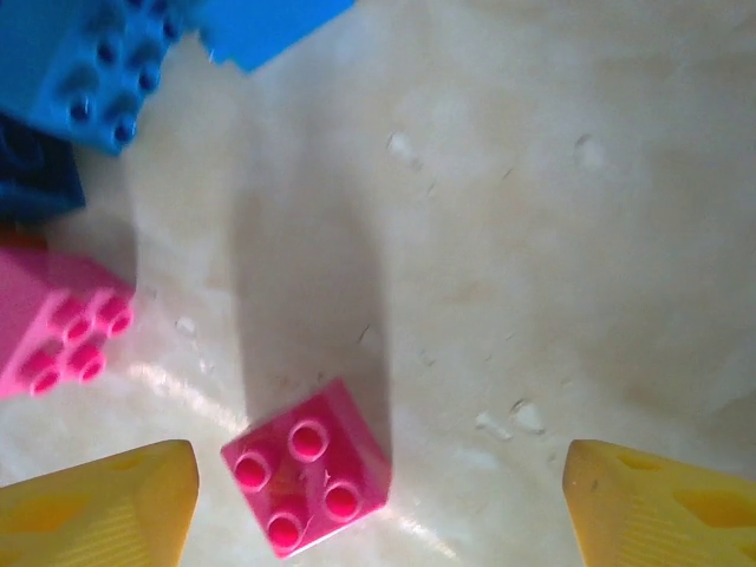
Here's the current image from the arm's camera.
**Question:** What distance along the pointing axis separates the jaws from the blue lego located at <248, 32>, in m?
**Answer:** about 0.067 m

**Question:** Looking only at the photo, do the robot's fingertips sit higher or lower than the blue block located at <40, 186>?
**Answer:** lower

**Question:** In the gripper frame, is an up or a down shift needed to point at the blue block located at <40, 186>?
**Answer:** up

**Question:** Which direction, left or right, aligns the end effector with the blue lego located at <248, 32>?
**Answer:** left

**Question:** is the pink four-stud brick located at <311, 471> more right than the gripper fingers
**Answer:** no

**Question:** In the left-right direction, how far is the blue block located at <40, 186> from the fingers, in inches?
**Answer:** left: 3.7 in

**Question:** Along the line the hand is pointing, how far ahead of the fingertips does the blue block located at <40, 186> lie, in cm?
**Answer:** about 5.7 cm

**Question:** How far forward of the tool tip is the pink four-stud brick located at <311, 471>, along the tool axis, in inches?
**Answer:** about 0.5 in

